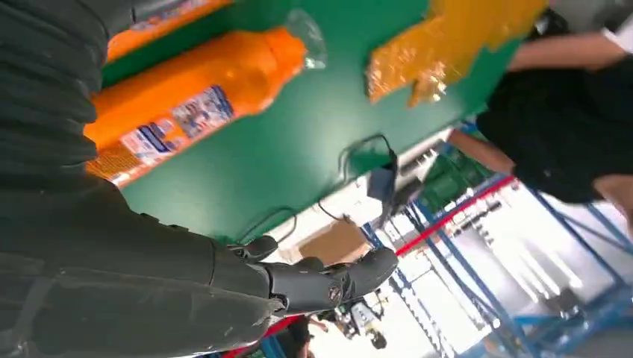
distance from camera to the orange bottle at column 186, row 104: 303 mm
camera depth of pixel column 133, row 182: 427 mm
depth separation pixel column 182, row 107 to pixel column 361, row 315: 3490 mm
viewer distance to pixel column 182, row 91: 298 mm
